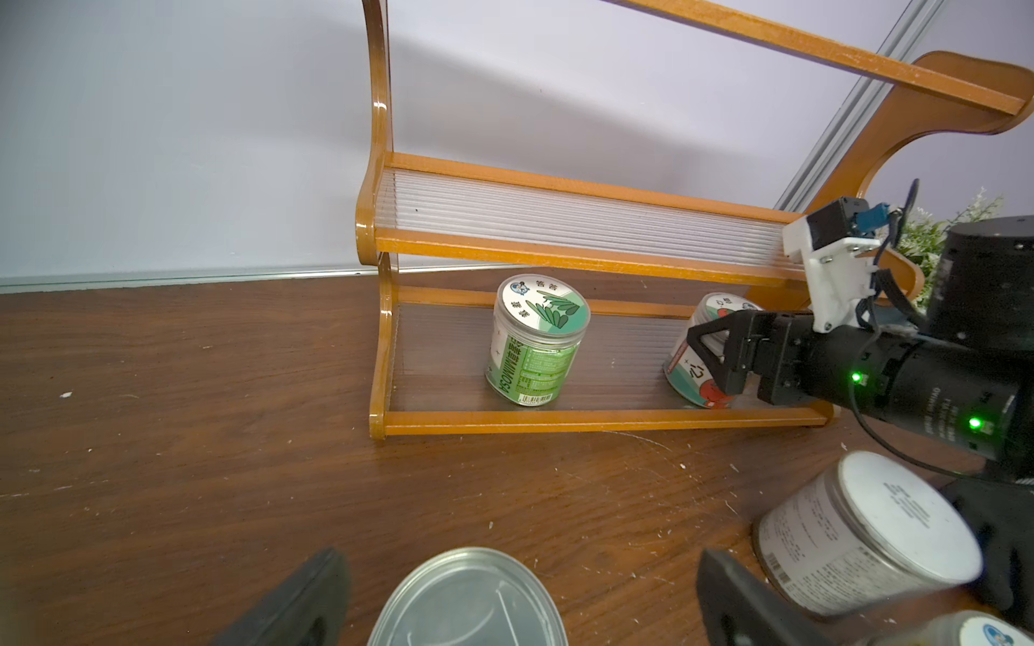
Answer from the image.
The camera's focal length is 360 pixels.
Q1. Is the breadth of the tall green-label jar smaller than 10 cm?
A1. yes

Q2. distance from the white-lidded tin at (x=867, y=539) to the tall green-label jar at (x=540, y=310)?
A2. about 26.0 cm

